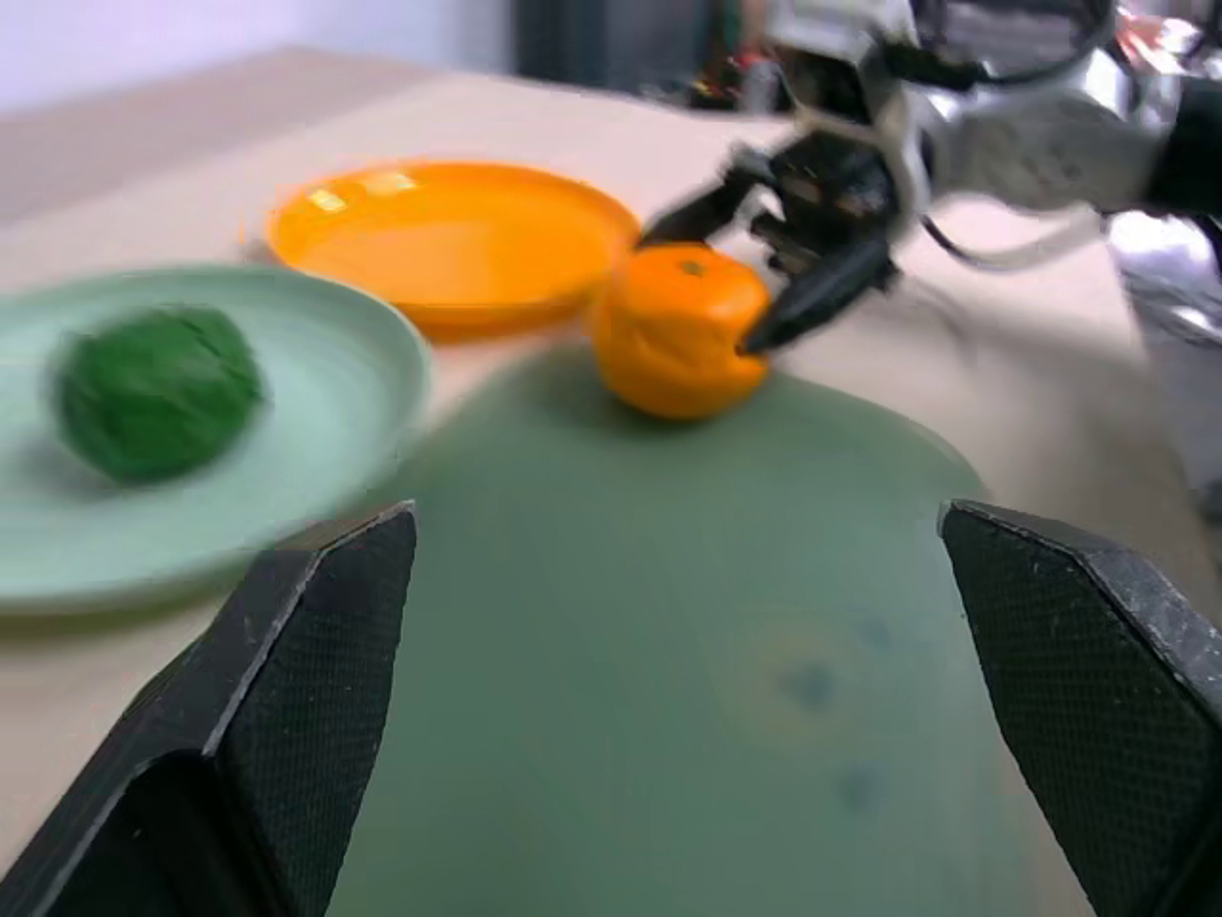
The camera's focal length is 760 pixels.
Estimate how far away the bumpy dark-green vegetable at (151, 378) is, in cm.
23.9
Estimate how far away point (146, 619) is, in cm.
21.1
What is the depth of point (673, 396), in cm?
28.0
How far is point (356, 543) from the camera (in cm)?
8.1
